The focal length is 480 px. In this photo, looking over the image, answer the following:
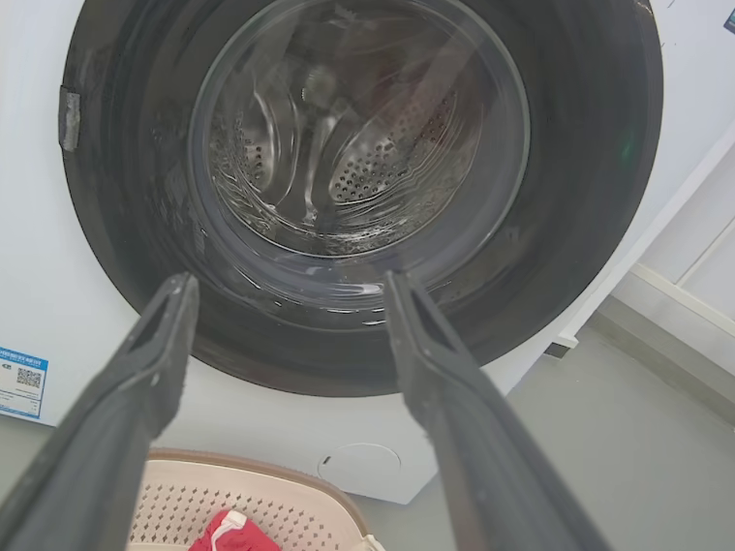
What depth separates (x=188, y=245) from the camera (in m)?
0.440

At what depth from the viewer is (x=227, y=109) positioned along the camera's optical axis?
418mm

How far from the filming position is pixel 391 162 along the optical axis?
1.636 ft

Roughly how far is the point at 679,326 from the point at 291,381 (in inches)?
73.05

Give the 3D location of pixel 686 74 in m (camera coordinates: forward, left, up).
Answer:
(0.434, -0.273, 0.174)

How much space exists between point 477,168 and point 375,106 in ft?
0.408

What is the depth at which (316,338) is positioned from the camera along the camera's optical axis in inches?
19.62

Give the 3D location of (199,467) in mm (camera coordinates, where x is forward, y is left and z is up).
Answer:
(507, 183, -211)

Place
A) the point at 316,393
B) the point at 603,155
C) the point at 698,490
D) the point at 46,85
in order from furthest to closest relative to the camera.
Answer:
the point at 698,490, the point at 316,393, the point at 603,155, the point at 46,85

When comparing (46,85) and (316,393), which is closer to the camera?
(46,85)

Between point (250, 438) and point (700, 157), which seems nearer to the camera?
point (700, 157)

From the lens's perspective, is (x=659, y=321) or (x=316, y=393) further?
(x=659, y=321)

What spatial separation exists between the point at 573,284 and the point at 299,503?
1.254ft

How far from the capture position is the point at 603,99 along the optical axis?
15.66 inches

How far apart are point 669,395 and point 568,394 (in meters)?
0.500

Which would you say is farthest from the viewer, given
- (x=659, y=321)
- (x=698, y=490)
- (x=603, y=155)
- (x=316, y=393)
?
(x=659, y=321)

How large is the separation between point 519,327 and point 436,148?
19.9 centimetres

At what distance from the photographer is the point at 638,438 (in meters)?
1.293

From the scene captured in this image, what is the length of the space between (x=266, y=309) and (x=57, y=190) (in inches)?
8.99

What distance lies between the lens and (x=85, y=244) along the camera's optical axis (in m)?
0.431

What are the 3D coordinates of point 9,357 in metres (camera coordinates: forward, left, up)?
(0.492, 0.409, -0.096)

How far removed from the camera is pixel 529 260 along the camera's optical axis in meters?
0.478

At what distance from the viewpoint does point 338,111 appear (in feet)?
1.497
